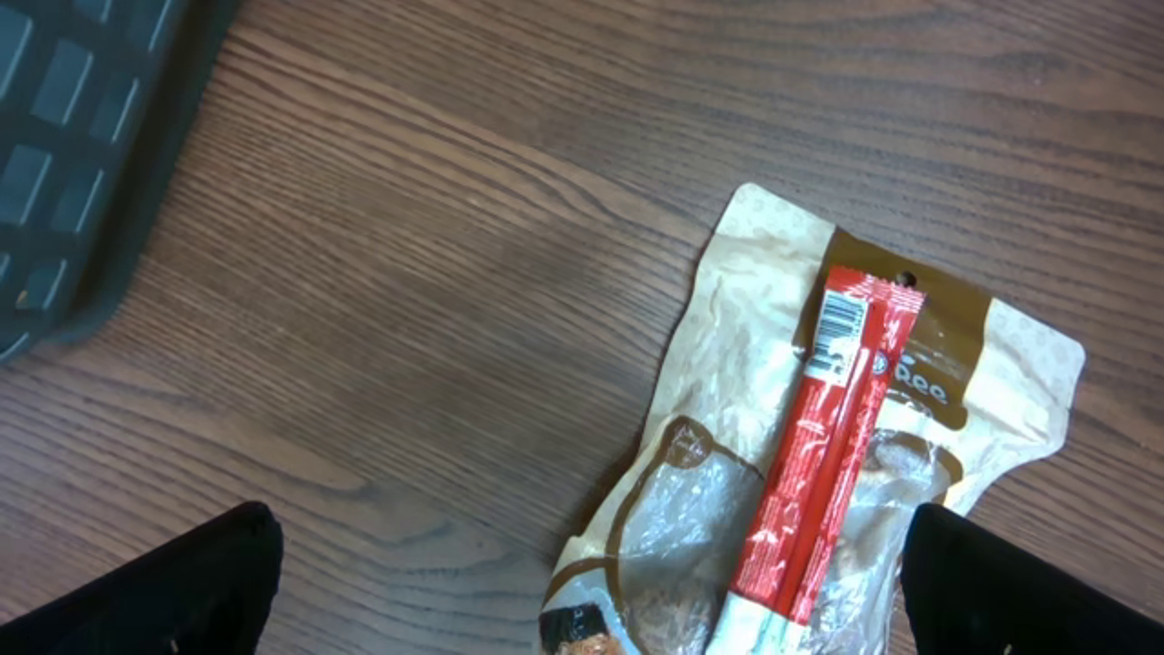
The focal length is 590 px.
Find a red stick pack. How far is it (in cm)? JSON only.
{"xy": [870, 308], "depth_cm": 21.4}
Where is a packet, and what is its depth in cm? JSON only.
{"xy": [972, 419], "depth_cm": 22.4}
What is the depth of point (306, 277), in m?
0.265
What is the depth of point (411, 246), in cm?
26.2
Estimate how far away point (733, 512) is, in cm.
23.0
